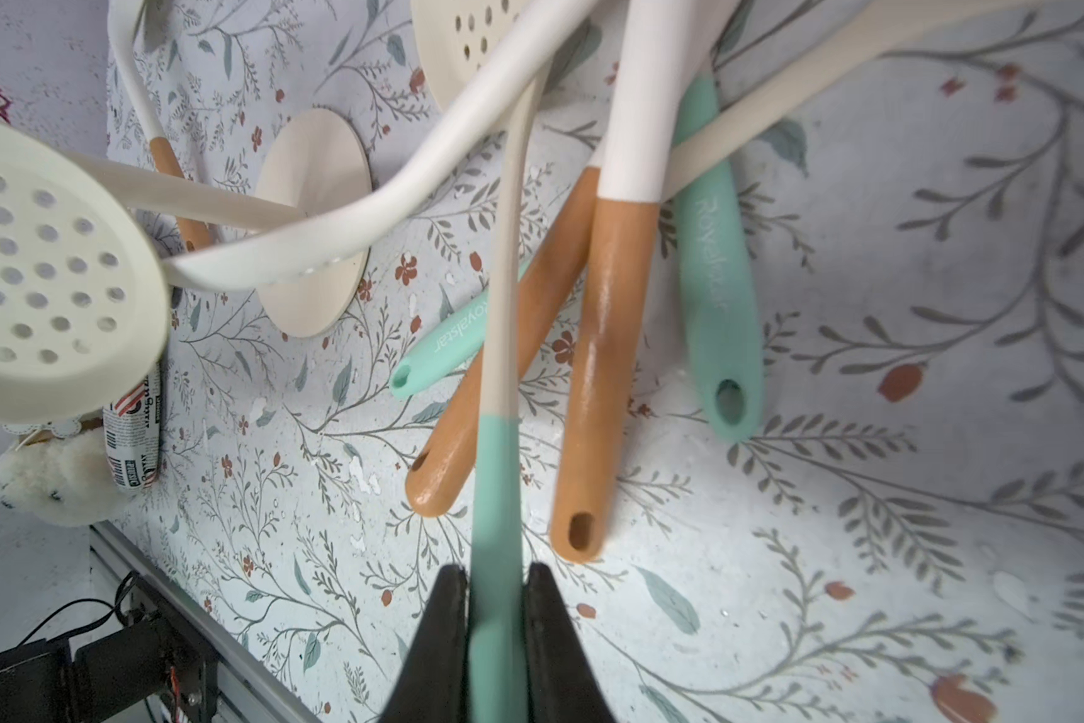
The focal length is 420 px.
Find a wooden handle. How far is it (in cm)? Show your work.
Location: (623, 223)
Edges: (574, 561), (628, 202)
Apparent size = √((628 - 574)² + (561 - 202)²) = 363 px
True size ≈ 11.6 cm
Distance from the camera = focal length × true size / apparent size = 420 × 11.6 / 363 = 13.4 cm
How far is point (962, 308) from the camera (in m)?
0.114
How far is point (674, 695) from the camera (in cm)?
16.1
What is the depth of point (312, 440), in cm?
28.9
